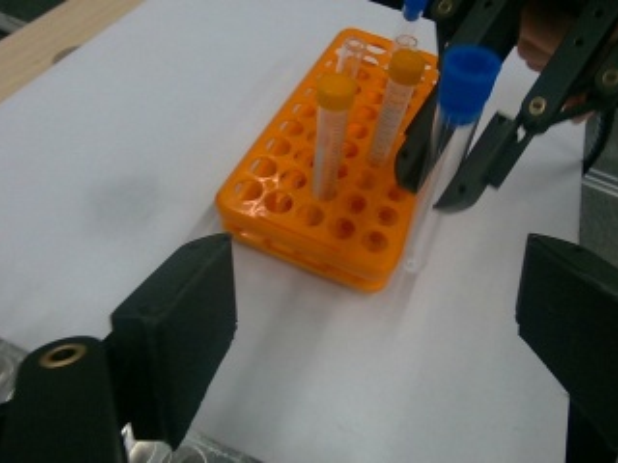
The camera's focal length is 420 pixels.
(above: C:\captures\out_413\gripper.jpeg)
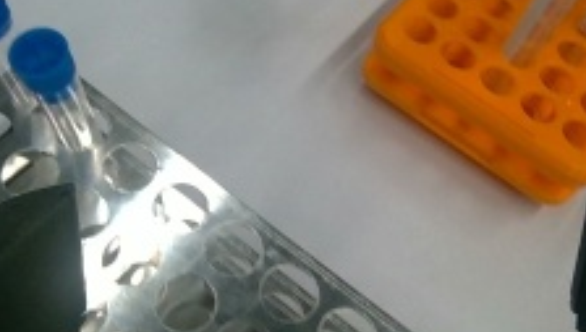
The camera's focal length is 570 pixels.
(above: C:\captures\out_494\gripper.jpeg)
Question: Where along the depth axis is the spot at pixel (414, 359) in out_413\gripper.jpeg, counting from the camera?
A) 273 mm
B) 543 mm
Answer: A) 273 mm

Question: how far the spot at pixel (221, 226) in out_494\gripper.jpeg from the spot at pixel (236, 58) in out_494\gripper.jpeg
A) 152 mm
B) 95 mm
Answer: A) 152 mm

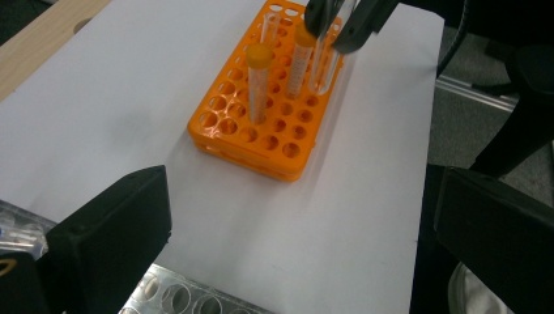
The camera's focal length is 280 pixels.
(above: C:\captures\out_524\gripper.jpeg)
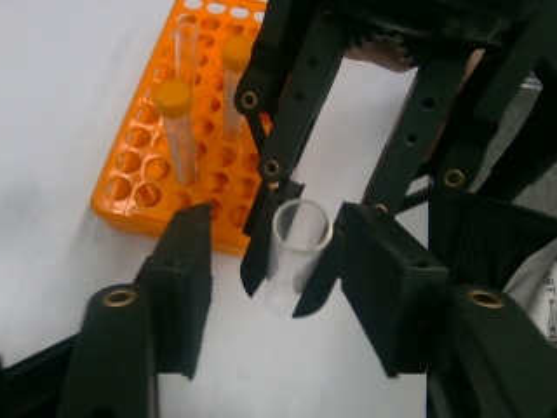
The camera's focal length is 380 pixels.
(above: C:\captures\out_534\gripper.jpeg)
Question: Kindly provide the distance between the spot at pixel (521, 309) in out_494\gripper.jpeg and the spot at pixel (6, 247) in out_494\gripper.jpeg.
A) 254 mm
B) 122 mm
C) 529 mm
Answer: A) 254 mm

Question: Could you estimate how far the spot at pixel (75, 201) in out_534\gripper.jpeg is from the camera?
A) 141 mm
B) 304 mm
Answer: B) 304 mm

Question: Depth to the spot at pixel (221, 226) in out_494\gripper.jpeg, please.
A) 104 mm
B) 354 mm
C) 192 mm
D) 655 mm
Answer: C) 192 mm

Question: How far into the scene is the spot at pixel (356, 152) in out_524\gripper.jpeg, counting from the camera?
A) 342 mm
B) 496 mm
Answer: A) 342 mm

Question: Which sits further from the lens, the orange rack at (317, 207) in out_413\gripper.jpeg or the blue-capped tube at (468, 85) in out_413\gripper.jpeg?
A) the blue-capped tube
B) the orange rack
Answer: B) the orange rack

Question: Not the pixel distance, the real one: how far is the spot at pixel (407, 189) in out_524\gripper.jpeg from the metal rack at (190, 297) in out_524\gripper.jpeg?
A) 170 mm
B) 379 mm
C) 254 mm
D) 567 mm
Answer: C) 254 mm

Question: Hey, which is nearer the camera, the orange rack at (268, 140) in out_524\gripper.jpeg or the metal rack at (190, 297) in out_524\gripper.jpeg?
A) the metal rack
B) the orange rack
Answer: A) the metal rack

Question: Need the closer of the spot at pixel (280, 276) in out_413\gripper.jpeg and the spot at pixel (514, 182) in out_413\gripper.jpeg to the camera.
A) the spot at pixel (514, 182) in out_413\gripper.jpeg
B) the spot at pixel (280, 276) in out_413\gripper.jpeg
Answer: B) the spot at pixel (280, 276) in out_413\gripper.jpeg

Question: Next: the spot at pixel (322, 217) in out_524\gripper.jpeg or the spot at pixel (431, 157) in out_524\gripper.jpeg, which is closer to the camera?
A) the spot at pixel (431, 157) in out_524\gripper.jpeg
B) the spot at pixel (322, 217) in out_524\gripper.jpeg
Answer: B) the spot at pixel (322, 217) in out_524\gripper.jpeg

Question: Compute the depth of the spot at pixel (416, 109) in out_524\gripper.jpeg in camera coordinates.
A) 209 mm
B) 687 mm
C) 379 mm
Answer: C) 379 mm

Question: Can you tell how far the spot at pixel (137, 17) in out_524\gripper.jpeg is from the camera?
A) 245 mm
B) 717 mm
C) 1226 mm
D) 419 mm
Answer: D) 419 mm

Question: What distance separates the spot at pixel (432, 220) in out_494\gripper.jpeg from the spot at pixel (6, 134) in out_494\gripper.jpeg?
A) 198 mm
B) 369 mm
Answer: A) 198 mm

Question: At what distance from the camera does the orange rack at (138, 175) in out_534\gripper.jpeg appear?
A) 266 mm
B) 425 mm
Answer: A) 266 mm

